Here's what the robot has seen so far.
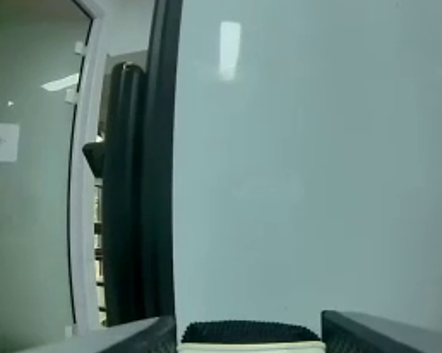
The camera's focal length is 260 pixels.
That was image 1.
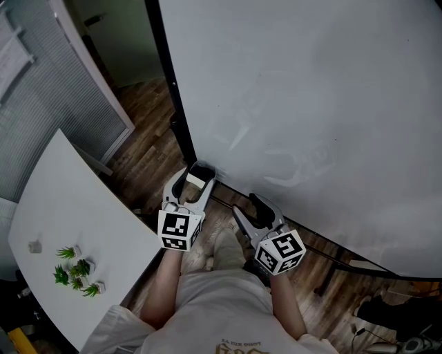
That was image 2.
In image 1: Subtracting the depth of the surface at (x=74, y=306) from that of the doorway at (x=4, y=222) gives -10.2 inches.
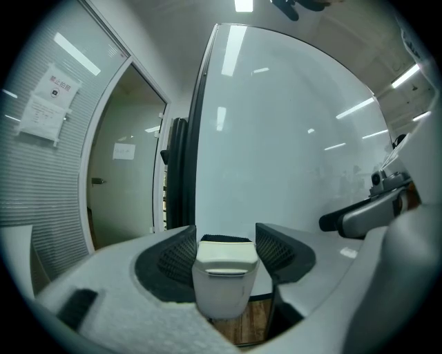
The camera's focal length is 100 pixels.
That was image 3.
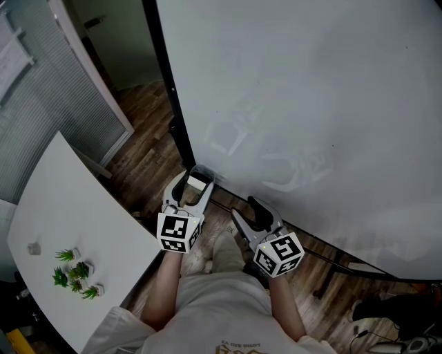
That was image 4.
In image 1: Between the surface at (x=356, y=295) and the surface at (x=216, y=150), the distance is 5.0 inches.
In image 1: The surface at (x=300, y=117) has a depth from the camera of 6.1 inches.
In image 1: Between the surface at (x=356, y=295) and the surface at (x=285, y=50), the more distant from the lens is the surface at (x=285, y=50).
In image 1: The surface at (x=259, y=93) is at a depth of 6.2 inches.
